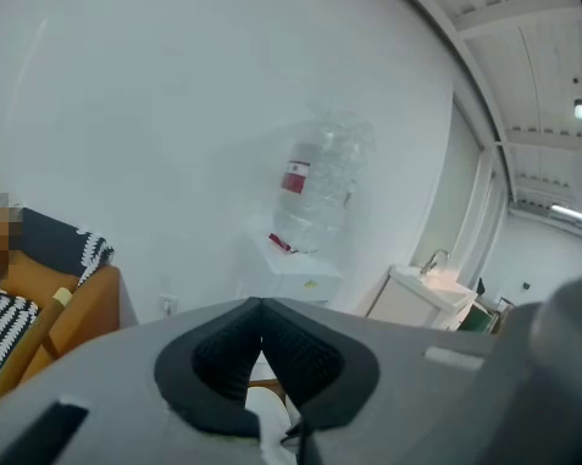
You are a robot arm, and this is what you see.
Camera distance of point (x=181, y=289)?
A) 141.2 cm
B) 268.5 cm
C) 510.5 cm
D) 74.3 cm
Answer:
D)
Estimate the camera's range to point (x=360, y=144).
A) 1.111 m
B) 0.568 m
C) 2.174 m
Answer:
B)
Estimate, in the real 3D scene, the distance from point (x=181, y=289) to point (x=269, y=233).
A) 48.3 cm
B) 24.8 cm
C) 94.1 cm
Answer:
A)
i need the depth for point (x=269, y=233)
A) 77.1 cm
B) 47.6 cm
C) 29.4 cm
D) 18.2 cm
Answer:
A)
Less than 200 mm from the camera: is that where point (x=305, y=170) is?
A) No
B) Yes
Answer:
A)
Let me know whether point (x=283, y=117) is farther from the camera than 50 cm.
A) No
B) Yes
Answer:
B)
